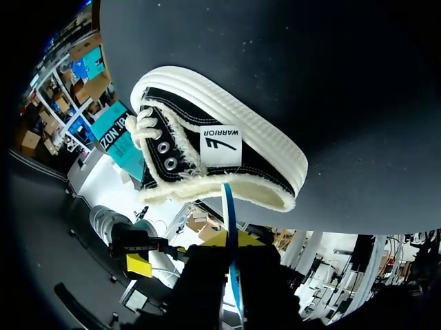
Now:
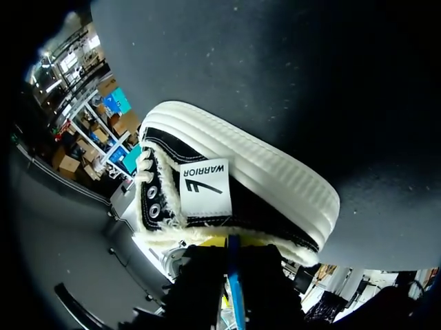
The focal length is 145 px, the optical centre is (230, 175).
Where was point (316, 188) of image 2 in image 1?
[295, 153]
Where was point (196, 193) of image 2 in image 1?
[215, 149]
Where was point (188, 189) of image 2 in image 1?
[208, 145]
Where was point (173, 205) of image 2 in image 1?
[193, 158]
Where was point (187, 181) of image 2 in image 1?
[207, 139]
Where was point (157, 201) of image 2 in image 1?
[172, 155]
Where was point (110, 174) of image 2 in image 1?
[68, 147]
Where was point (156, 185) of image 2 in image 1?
[167, 141]
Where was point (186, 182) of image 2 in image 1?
[206, 140]
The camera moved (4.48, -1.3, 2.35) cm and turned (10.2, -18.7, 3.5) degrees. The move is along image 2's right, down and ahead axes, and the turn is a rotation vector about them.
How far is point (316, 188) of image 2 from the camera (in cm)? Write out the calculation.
Match in image 1: (295, 153)
Lens distortion: too large to triangulate
Estimated depth ≈ 7.9 cm
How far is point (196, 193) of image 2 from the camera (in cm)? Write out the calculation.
Match in image 1: (215, 149)
Lens distortion: small
Corrected for the turn = (215, 149) rotated by (-10.2, 18.7, -3.5) degrees = (262, 175)
Shift in x = 262 − 196 = 66 px
Pixels from centre = 262 − 230 = 32 px
Depth = (focal length × move right − pixels from centre × move ahead) ÷ shift = (145 × 4.48 − 32 × 2.35) ÷ 66 = (649.6 − 75.2) ÷ 66 = 574.4 ÷ 66 = 8.7 cm
